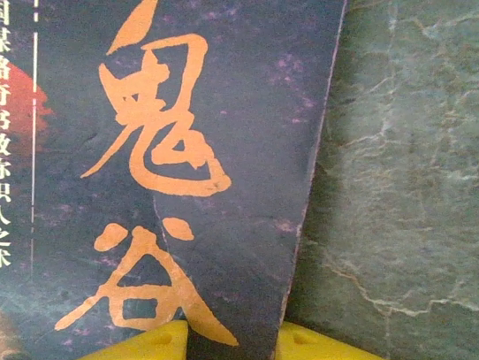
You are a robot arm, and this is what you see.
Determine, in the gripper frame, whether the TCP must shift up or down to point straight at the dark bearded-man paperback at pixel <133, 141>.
up

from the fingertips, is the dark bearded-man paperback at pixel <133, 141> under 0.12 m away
yes

